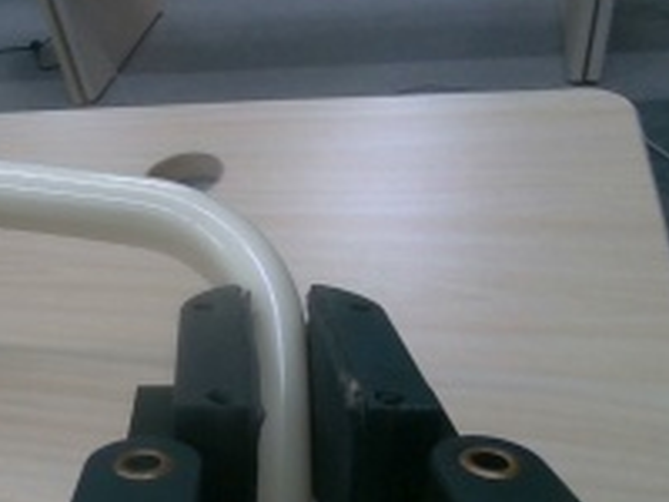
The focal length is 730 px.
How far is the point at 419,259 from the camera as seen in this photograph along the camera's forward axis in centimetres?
36.2

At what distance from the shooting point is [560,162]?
1.350ft

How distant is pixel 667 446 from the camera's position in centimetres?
27.7

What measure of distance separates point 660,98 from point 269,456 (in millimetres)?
1741

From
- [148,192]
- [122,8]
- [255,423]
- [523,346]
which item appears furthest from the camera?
[122,8]

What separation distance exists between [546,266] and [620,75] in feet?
5.030

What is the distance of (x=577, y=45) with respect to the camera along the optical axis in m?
1.717

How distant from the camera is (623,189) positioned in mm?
389

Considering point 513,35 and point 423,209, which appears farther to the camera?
point 513,35

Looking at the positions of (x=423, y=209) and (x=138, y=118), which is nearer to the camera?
(x=423, y=209)

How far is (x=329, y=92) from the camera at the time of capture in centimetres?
180.0

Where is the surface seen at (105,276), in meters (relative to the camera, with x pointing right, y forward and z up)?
(-0.121, 0.370, -0.013)

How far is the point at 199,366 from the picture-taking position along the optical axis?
78mm

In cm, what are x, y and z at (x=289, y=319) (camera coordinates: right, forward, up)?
(-0.6, 9.6, -0.9)

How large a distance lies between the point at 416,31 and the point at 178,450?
2.028m

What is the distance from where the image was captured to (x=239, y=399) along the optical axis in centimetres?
7.3

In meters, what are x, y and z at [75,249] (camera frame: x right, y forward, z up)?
(-0.145, 0.389, 0.001)

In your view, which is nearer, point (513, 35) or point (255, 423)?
point (255, 423)

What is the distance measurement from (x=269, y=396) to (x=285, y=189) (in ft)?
1.078

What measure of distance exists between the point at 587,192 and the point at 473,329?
0.111 m

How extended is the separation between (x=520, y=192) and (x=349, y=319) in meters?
0.316

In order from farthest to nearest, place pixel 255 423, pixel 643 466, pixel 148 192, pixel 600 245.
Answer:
1. pixel 600 245
2. pixel 643 466
3. pixel 148 192
4. pixel 255 423

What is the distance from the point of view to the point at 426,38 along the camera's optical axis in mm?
1972
